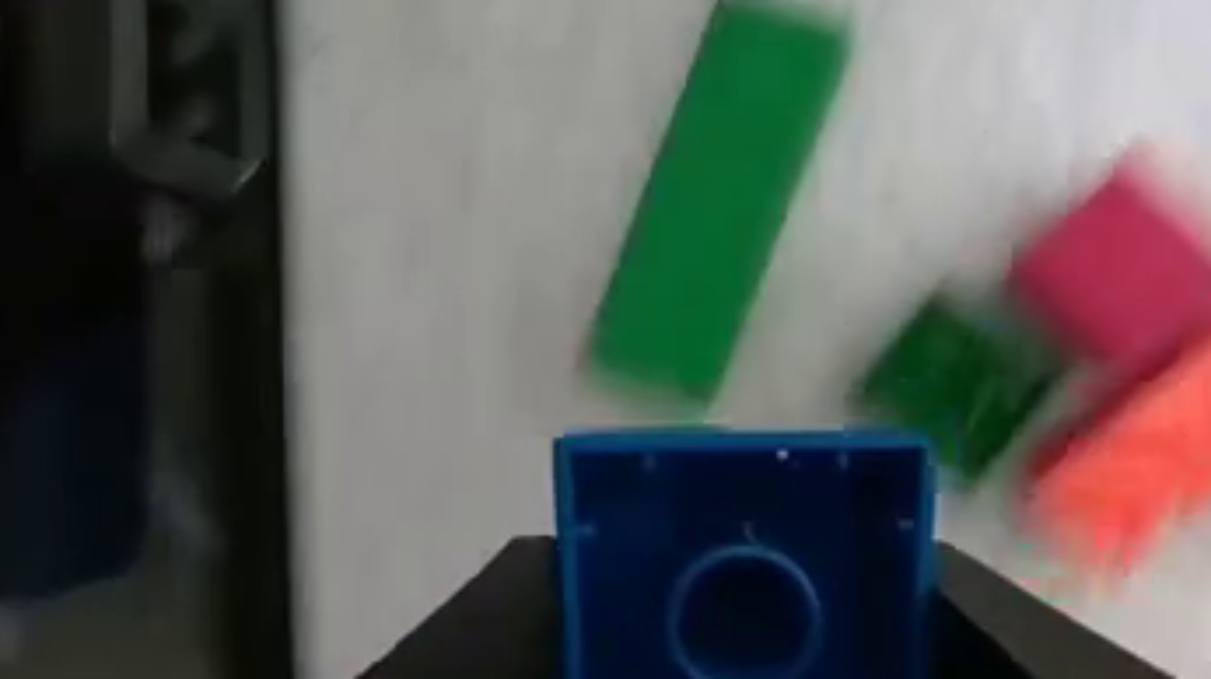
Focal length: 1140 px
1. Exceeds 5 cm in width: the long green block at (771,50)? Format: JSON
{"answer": false}
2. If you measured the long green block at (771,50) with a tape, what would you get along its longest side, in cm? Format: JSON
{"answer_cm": 9}
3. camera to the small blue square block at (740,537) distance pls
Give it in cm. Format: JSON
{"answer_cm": 10}
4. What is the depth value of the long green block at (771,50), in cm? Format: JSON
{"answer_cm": 24}
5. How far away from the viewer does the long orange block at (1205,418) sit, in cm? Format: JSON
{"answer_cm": 20}
